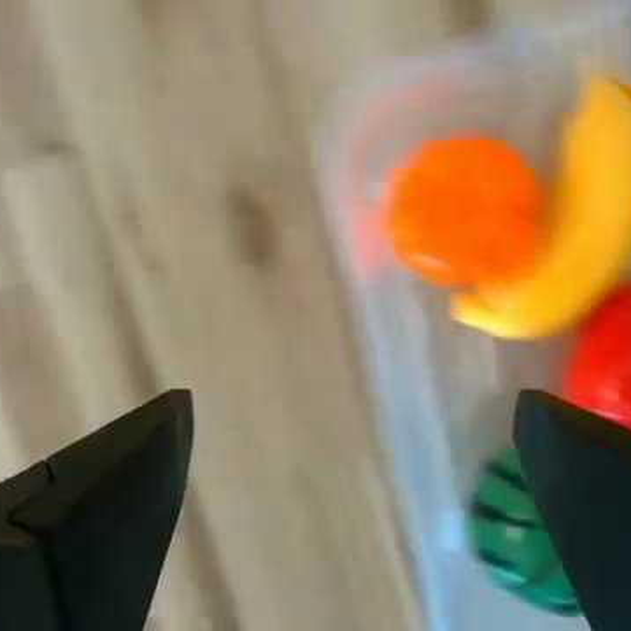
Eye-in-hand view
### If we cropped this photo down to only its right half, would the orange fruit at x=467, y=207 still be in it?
Yes.

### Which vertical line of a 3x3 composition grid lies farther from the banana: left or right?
Left.

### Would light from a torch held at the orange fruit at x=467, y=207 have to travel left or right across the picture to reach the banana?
Right.

